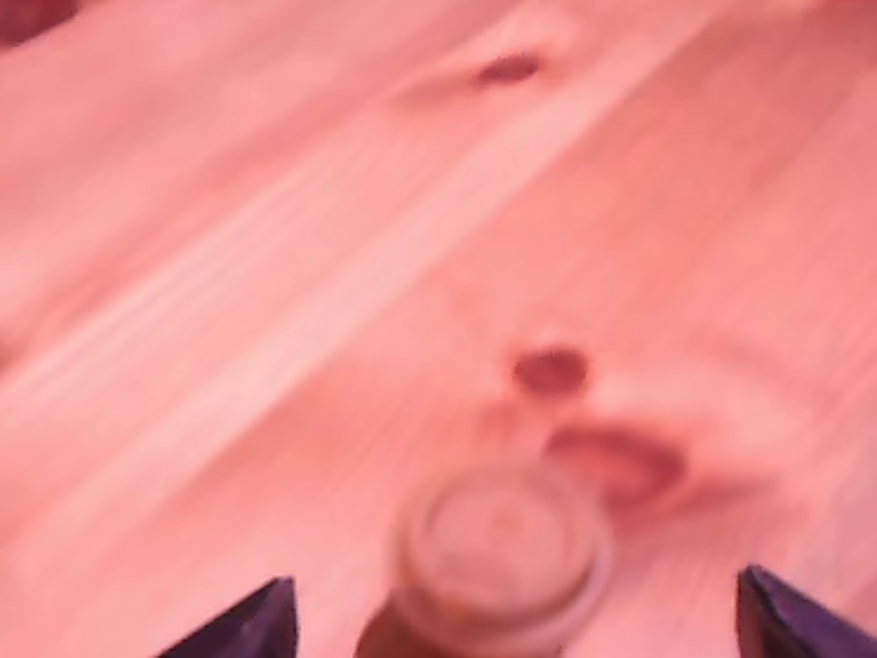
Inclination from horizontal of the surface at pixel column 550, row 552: 2°
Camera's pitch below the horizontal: 45°
